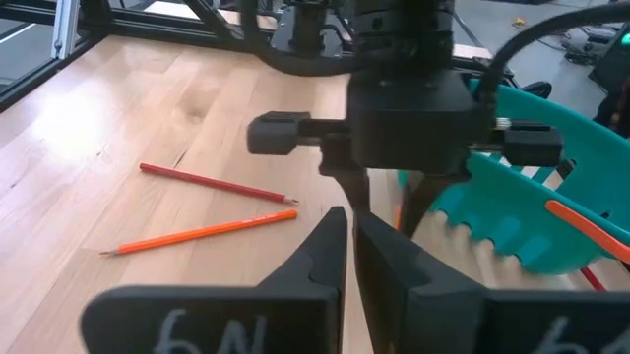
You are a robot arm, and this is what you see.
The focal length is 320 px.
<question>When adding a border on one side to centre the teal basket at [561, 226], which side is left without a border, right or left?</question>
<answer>left</answer>
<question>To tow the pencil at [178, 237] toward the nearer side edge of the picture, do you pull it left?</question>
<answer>yes</answer>
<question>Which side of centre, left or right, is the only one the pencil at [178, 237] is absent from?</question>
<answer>right</answer>
